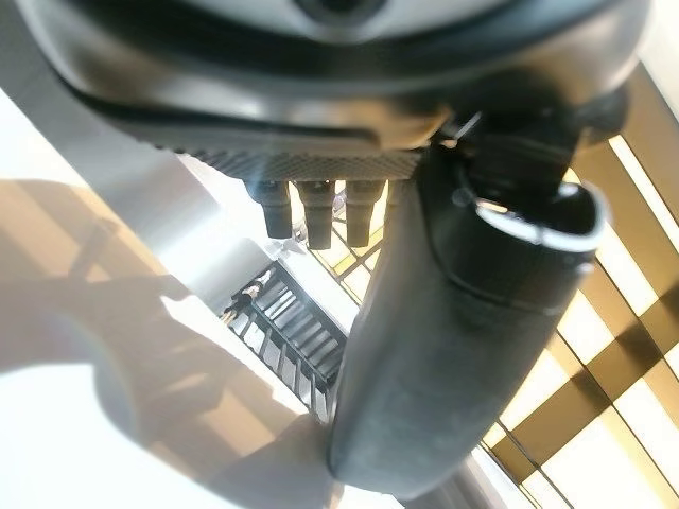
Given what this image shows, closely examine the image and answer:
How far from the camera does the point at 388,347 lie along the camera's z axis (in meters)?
0.067

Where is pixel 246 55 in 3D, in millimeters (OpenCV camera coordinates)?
(-14, -29, 44)

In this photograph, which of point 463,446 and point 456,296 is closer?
point 456,296

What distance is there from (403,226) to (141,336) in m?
0.076

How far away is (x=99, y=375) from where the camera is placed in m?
0.071

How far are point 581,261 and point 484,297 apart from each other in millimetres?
15

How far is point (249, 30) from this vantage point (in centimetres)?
4.2

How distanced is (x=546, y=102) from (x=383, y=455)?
0.283ft

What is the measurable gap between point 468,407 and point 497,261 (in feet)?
0.116

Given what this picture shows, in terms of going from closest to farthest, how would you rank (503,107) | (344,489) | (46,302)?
(503,107)
(46,302)
(344,489)

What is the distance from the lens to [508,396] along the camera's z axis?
64 mm

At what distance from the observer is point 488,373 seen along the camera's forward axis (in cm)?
6.1

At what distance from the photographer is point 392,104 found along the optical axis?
0.160ft

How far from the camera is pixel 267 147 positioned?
6.1 centimetres

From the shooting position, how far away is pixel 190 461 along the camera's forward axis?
0.245 ft

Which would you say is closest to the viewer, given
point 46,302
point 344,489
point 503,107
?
point 503,107

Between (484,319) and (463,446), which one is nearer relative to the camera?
(484,319)

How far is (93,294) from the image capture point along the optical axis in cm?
8.4

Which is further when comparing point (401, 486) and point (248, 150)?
point (401, 486)

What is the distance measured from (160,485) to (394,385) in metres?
0.051

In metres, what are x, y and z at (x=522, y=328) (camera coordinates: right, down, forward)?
(0.028, 0.009, 0.053)

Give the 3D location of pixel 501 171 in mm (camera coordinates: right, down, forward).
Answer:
(24, -16, 53)
